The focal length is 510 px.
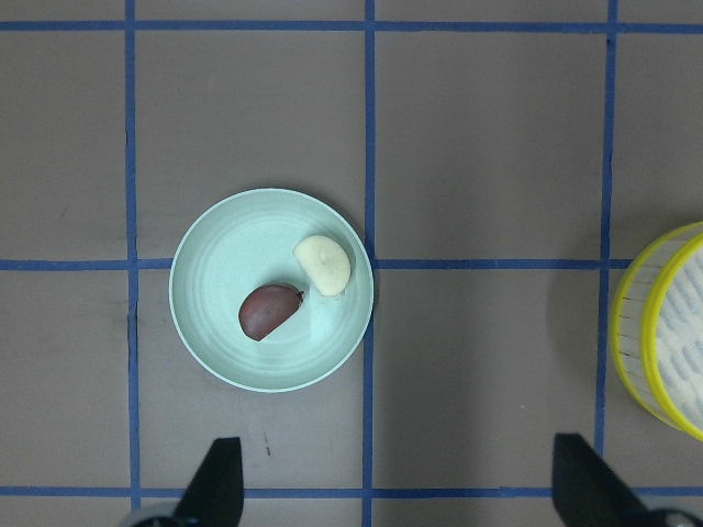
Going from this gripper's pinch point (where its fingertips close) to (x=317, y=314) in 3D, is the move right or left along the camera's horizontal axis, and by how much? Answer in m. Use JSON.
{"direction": "left", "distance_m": 0.051}

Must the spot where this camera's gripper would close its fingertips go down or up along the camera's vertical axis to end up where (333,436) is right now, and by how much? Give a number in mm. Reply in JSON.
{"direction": "down", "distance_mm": 122}

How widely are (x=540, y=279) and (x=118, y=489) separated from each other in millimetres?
489

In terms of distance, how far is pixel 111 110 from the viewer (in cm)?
51.3

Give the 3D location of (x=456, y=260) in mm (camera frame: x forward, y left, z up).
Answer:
(520, -102, 2)

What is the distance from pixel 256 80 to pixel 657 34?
1.343ft

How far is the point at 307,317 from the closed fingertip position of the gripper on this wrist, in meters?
0.363

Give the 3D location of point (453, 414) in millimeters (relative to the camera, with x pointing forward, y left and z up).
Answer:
(526, -100, -157)

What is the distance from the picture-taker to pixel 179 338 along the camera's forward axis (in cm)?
52.2

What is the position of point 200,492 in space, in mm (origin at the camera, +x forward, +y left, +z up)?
(116, 36, -53)

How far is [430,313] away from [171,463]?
30.9 cm

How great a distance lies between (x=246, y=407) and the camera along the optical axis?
525 mm

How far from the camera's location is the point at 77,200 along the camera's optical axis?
51.6cm

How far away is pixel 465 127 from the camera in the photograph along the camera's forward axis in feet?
1.692

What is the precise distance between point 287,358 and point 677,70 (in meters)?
0.493

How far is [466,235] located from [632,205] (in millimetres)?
172

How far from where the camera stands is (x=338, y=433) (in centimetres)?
52.6

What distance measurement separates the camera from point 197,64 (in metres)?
0.512

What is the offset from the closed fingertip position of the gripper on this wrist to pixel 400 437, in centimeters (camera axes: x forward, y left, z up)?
(36.6, -3.4, -12.3)

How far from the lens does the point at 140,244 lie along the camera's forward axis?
1.699 ft

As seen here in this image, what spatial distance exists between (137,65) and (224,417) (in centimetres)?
36.9

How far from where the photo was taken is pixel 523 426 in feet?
1.726
